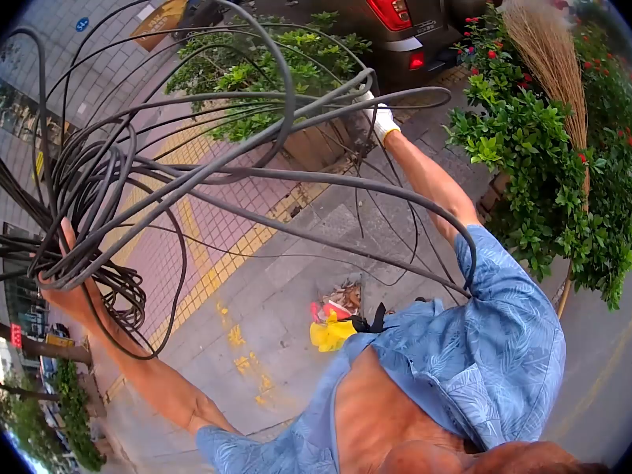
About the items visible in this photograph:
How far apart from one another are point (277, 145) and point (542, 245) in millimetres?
867

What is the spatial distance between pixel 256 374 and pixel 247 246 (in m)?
1.084

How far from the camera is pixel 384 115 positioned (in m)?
0.492

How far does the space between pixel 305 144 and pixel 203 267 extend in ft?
4.963

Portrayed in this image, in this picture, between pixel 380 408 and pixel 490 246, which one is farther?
pixel 490 246

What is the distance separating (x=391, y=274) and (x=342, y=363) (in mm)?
1277

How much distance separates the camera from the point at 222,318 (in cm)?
193.6

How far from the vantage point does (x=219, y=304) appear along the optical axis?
6.528 feet

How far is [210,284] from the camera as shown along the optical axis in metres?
2.129

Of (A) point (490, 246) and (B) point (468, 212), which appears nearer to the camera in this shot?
(A) point (490, 246)

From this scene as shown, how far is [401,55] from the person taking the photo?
1.170 metres

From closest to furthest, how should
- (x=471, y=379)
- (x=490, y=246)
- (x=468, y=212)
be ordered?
1. (x=471, y=379)
2. (x=490, y=246)
3. (x=468, y=212)

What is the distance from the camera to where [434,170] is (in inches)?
15.82

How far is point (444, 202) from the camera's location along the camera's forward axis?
377 mm

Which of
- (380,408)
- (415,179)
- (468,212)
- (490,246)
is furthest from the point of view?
(415,179)

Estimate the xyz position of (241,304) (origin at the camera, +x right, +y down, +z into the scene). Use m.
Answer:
(-0.619, 0.565, 1.913)

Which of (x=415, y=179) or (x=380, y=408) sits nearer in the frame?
(x=380, y=408)

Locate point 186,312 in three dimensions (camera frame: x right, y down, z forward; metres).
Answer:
(-1.352, 0.783, 2.182)

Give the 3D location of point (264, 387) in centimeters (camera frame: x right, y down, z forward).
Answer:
(-42.7, 122.7, 168.5)

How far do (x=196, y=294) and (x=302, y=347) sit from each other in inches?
48.54

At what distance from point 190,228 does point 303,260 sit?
142.4cm

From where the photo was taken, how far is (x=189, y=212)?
254.3 centimetres

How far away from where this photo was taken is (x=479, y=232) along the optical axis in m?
0.286
